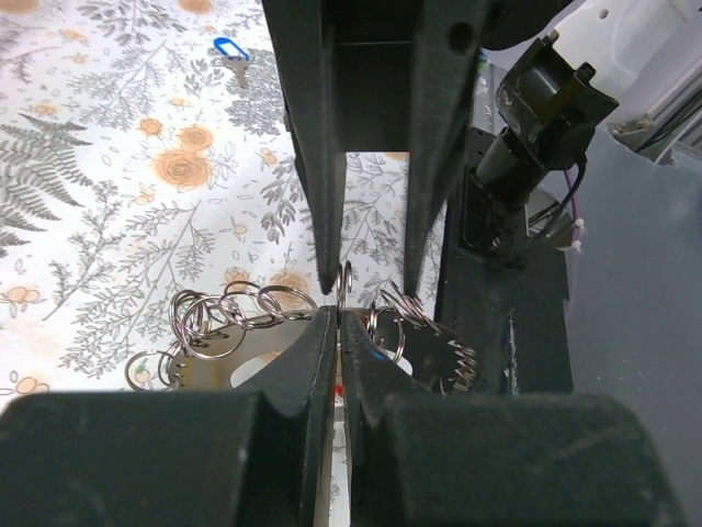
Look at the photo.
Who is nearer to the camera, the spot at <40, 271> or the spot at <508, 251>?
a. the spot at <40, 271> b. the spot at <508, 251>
a
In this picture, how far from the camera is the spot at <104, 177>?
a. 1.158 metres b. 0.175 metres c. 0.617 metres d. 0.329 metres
d
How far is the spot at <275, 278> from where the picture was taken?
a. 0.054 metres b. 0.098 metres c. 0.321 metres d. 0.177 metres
c
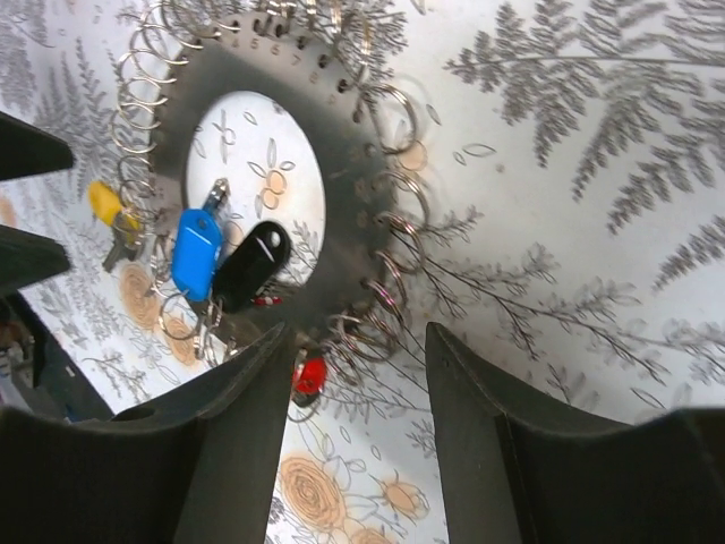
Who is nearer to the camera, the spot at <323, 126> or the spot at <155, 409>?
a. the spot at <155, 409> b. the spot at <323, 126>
a
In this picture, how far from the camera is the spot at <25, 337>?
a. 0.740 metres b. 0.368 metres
b
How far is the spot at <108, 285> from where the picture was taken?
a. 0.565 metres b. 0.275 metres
b
